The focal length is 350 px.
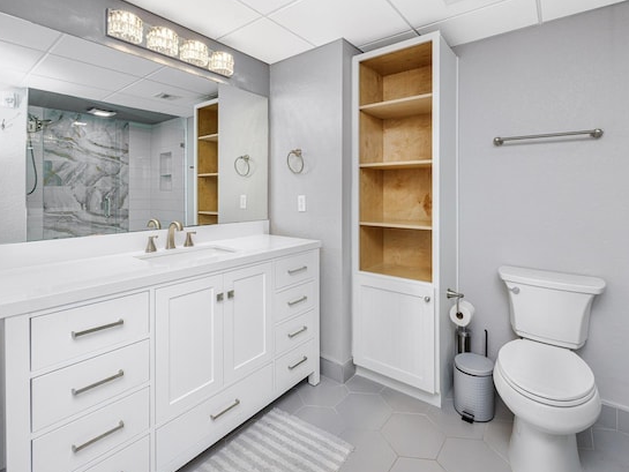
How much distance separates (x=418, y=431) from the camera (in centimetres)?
181

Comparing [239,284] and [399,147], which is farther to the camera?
[399,147]

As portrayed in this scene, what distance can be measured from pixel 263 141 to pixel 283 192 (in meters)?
0.40

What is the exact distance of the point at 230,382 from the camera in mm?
1725

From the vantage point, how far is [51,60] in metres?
1.61

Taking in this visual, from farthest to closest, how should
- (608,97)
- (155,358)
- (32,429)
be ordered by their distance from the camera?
(608,97) > (155,358) > (32,429)

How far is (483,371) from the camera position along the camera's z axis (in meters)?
1.86

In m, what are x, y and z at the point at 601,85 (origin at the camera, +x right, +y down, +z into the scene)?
(1.51, -0.79, 1.72)

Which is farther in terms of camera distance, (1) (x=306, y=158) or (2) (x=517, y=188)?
(1) (x=306, y=158)

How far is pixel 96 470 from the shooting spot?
128cm

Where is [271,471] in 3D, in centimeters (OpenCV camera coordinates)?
(-19, 106, 158)

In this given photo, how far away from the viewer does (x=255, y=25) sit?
2.01m

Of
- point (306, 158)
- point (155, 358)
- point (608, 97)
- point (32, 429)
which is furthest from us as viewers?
point (306, 158)

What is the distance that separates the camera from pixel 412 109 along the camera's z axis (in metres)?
2.24

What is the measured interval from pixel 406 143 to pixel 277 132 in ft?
3.09

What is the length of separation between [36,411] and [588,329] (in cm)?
238

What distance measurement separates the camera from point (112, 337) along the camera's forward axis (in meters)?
1.31

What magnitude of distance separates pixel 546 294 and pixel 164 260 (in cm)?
203

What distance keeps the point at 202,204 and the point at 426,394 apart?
5.92ft

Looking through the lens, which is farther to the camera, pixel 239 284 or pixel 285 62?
pixel 285 62

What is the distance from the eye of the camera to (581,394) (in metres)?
1.32

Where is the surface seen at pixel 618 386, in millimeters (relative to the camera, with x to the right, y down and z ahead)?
(1617, 799, 1744)

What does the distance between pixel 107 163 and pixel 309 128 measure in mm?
1201
